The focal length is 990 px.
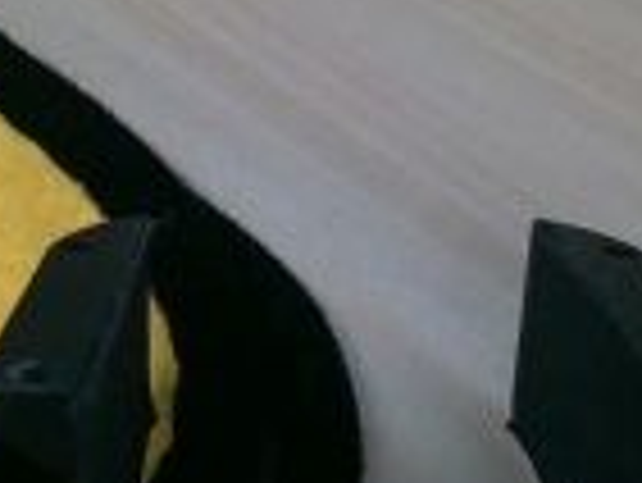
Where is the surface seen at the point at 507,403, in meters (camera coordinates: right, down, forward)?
(0.022, 0.020, 0.123)

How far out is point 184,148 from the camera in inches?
5.61

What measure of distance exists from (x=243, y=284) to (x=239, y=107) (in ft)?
0.106

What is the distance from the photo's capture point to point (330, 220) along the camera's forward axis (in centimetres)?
13.6

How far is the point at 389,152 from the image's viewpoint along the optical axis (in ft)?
0.466

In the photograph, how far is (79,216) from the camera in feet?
0.382

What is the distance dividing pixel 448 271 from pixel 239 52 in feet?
0.157

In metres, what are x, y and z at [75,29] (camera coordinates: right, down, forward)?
(-0.039, -0.034, 0.154)

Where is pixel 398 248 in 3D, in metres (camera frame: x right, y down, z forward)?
(0.010, 0.001, 0.134)

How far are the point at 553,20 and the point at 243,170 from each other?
0.054 meters

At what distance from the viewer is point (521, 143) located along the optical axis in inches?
5.60

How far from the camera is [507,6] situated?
15.5 centimetres

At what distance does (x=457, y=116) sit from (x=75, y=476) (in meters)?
0.092

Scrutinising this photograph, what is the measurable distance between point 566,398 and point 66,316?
0.044 m

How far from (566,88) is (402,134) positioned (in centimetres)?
2.5

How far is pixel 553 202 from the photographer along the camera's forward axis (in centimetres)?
13.7

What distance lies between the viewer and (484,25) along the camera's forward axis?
0.153 meters

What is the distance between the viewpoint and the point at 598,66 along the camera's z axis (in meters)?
0.149
